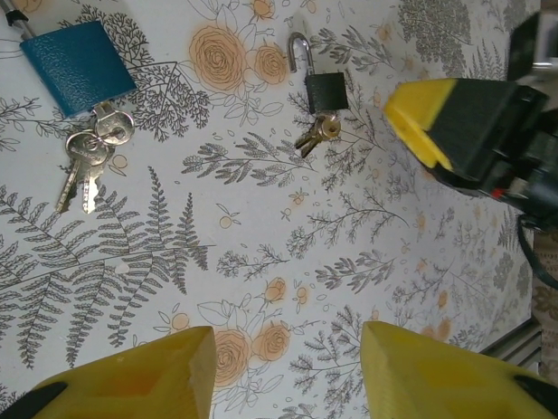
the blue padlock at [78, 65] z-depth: 16.4 cm
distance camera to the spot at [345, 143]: 29.8 cm
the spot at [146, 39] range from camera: 19.7 cm
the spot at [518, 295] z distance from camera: 56.5 cm
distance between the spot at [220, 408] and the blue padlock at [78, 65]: 21.8 cm
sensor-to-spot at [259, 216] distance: 24.6 cm
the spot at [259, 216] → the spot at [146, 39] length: 12.7 cm
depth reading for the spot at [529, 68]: 24.0 cm
